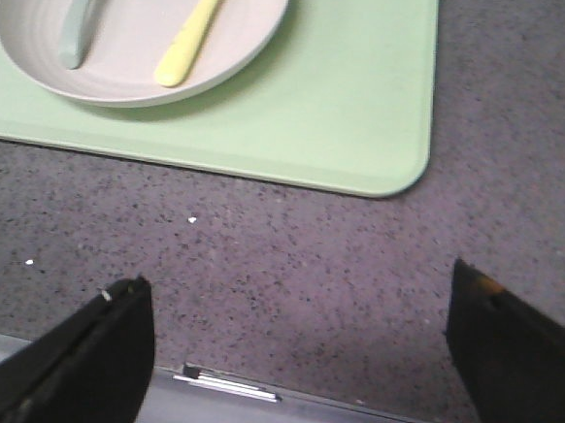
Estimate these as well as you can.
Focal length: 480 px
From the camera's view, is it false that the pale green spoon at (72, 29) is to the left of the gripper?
no
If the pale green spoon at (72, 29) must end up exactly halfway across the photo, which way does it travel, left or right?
right
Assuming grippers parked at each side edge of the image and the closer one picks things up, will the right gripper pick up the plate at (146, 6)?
no
